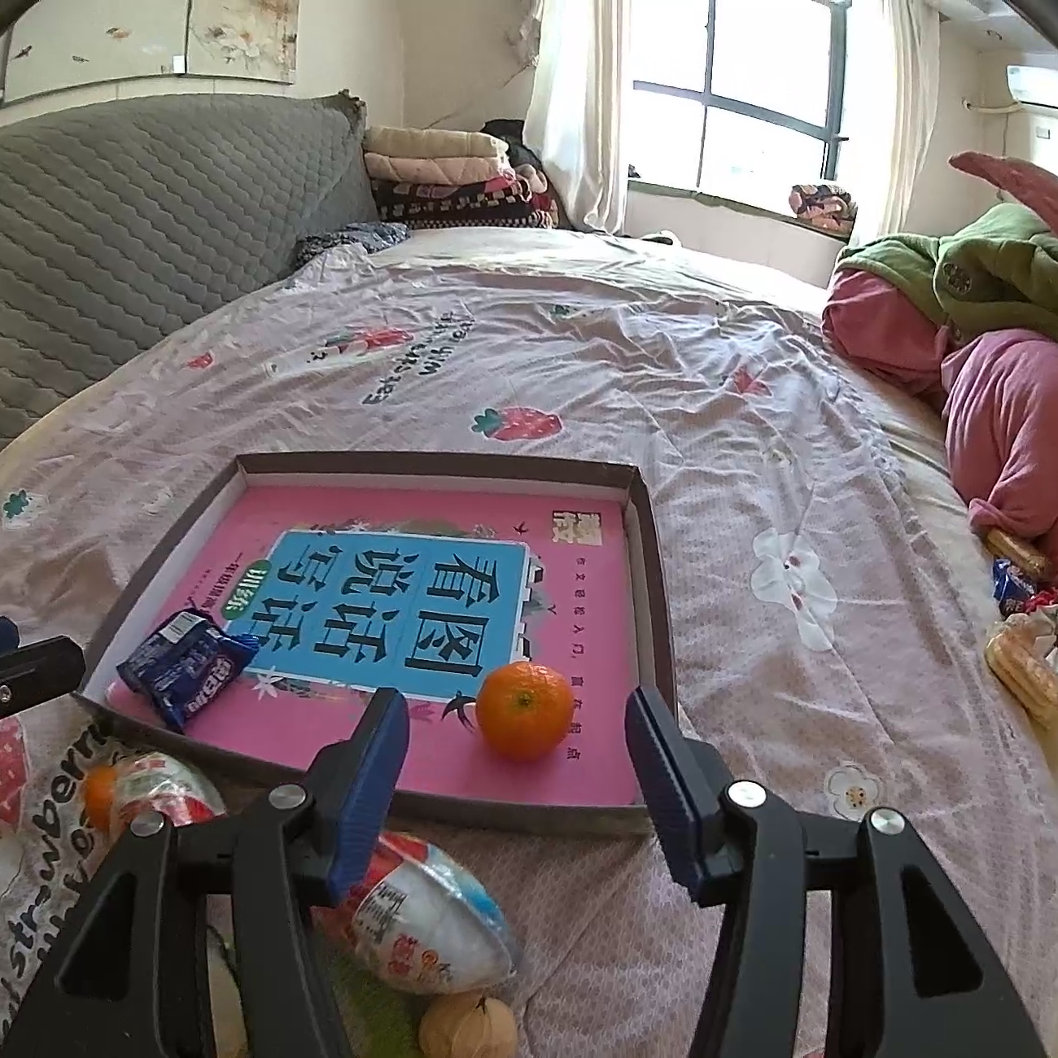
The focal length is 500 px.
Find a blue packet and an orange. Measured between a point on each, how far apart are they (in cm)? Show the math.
Blue packet: at (184, 662), depth ≈ 20.2 cm
Orange: at (523, 703), depth ≈ 18.9 cm
Difference in the image plane ≈ 16.6 cm
Depth difference = 20.2 - 18.9 = 1.3 cm
Straight-line distance = √(difference in the image plane² + depth difference²) = √(16.6² + 1.3²) = 16.7 cm
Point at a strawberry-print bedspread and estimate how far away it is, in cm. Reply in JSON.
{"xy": [826, 648], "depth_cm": 25.4}
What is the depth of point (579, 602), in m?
0.270
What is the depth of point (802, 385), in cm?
50.0
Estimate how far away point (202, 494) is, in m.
0.304
